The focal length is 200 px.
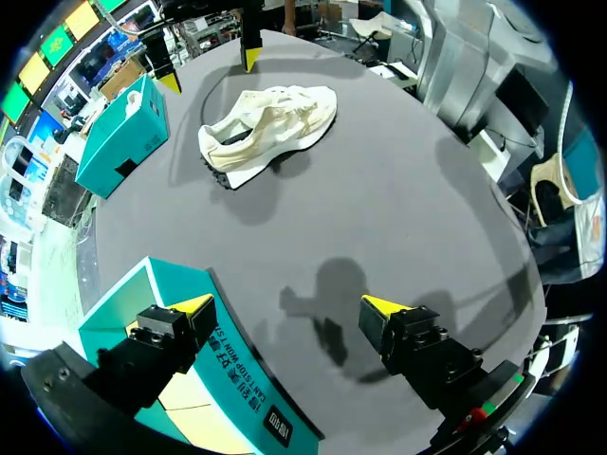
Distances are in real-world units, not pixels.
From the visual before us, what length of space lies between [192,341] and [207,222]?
0.299 metres

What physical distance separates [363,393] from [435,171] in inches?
16.60

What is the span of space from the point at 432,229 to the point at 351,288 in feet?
0.573

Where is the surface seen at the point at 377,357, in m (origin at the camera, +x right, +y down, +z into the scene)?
(0.122, 0.199, 0.240)

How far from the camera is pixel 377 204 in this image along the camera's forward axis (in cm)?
31.2

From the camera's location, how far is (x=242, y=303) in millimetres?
289

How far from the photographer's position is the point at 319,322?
0.881 feet

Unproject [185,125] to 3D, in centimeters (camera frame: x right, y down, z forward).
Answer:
(-30.7, -27.9, 44.0)

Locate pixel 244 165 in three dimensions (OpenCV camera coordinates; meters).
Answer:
(-0.090, -0.105, 0.323)

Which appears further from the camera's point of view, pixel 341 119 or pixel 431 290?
pixel 341 119

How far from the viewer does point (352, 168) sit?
0.337 m

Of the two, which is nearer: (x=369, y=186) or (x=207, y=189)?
(x=369, y=186)

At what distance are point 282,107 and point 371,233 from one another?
9.54 inches

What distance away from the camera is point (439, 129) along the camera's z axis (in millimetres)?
345

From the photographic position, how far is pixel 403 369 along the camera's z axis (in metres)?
0.054

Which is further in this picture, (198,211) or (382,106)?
(382,106)

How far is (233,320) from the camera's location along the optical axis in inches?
11.07

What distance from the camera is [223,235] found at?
1.071ft

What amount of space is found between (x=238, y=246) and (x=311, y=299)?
0.142 metres

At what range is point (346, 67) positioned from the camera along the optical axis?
44.3cm

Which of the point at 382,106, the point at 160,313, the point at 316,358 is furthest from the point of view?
the point at 382,106

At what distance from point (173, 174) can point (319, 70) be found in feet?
1.589

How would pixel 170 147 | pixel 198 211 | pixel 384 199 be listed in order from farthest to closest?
1. pixel 170 147
2. pixel 198 211
3. pixel 384 199
